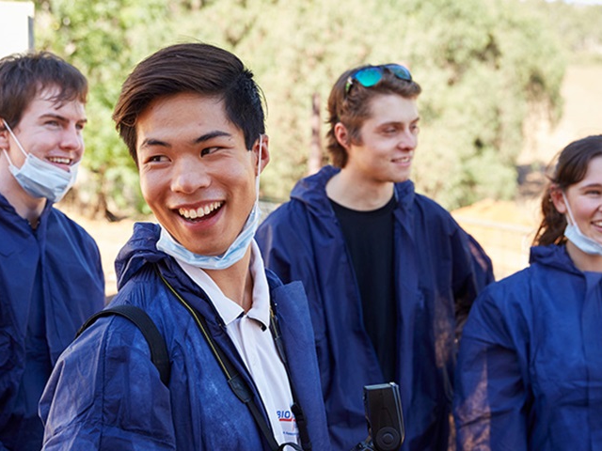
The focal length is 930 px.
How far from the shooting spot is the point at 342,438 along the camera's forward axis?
12.0 feet

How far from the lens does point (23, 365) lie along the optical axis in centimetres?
292

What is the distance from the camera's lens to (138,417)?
159 centimetres

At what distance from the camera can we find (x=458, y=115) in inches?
756

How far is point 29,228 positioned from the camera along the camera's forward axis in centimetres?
319

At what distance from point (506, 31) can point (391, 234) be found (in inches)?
722

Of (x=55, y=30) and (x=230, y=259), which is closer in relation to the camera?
(x=230, y=259)

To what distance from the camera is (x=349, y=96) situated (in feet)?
13.7

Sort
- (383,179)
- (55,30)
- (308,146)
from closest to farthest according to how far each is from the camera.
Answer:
(383,179)
(55,30)
(308,146)

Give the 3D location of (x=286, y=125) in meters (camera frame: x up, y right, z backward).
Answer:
(2.00, -0.29, -18.53)

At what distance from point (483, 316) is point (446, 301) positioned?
1.21 feet

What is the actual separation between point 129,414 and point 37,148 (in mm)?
1919

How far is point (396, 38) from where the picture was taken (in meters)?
18.0

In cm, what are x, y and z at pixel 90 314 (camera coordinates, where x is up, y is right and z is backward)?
(-31, -74, -327)

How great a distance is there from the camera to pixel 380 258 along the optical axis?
3864 mm

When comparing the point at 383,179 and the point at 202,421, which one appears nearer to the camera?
the point at 202,421

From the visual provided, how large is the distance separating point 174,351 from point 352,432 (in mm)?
2085

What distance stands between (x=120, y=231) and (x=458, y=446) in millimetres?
11211

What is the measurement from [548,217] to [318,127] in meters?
13.0

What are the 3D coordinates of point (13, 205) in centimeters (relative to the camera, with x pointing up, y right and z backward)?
(7, -102, -326)

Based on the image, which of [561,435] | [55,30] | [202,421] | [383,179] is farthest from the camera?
[55,30]

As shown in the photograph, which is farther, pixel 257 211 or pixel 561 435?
pixel 561 435

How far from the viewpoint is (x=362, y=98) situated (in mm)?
4110
